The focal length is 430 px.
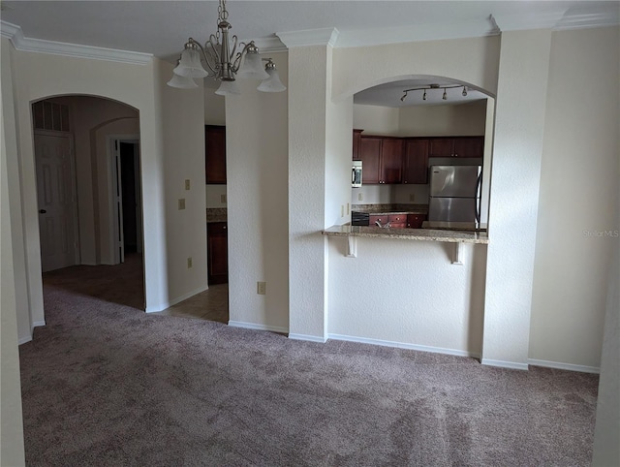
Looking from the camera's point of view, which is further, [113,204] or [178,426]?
[113,204]

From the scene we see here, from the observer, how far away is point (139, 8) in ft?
9.66

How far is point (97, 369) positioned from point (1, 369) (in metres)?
2.87

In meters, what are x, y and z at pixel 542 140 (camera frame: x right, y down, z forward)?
(1.66, -0.67, 3.07)

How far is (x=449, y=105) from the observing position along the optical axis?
22.5ft

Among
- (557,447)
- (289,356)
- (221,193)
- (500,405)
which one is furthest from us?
(221,193)

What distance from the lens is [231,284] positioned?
408cm

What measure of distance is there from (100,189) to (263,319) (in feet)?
13.8

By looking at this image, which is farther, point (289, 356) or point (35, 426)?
point (289, 356)

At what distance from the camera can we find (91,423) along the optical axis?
2488mm

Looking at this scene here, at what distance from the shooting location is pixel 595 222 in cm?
307

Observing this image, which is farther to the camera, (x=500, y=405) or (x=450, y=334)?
(x=450, y=334)

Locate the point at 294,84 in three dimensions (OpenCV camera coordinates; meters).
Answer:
(-0.12, -1.23, 3.56)

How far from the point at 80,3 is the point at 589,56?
11.4 ft

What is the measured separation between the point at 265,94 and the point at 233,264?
1561 millimetres

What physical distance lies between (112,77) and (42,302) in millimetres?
2220

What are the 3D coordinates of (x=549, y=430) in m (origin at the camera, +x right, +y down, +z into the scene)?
(1.36, 1.12, 2.44)

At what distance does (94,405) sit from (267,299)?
1.66 metres

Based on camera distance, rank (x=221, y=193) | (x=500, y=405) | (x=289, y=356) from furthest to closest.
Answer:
1. (x=221, y=193)
2. (x=289, y=356)
3. (x=500, y=405)

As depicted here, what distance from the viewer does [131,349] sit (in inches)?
139

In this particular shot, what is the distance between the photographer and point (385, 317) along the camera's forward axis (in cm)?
361

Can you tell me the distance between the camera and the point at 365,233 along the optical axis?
3.44 m

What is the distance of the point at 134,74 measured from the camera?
13.6 feet
